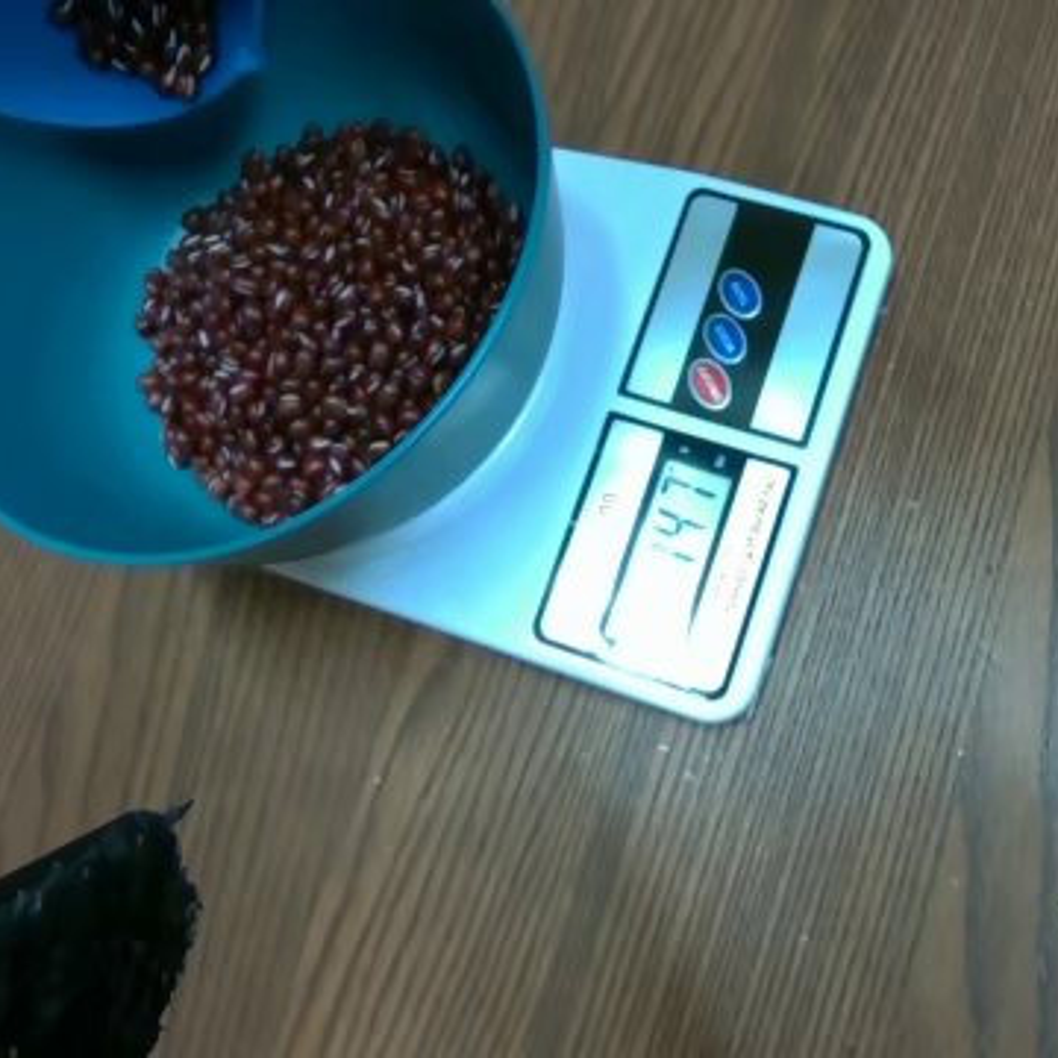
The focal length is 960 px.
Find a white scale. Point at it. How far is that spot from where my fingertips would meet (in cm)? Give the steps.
Where the fingertips would meet: pixel (646, 869), depth ≈ 9.5 cm
White scale: pixel (603, 559), depth ≈ 26.6 cm
Ahead = object depth - fingertip depth = 26.6 - 9.5 = 17.1 cm
Right of the fingertips ≈ -1.4 cm
Down from the fingertips ≈ -2.6 cm
Straight-line distance = √(ahead² + right² + down²) = √(17.1² + (-1.4)² + (-2.6)²) = 17.4 cm
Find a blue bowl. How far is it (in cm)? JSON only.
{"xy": [54, 204], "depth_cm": 26.2}
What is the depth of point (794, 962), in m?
0.248
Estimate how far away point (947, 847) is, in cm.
24.7
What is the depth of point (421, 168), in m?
0.270
